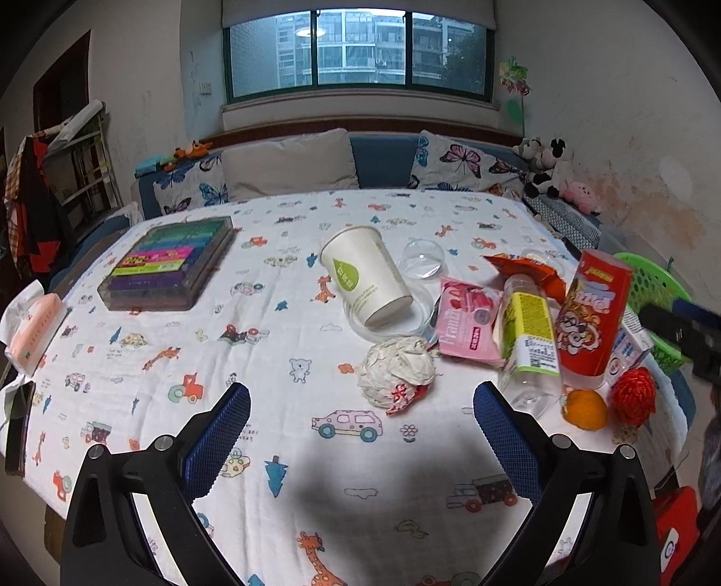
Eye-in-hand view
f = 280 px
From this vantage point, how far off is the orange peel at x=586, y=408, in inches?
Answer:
That's 6.8 inches.
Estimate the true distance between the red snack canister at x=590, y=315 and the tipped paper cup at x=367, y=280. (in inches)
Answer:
Roughly 8.0 inches in a straight line.
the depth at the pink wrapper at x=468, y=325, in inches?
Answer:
Around 9.4 inches.
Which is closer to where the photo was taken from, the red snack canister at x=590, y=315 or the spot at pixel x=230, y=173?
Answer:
the red snack canister at x=590, y=315
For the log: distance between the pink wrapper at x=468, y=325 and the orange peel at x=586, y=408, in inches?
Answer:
About 5.5 inches.
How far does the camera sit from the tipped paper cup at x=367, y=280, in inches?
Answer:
Somewhere near 9.6 inches.
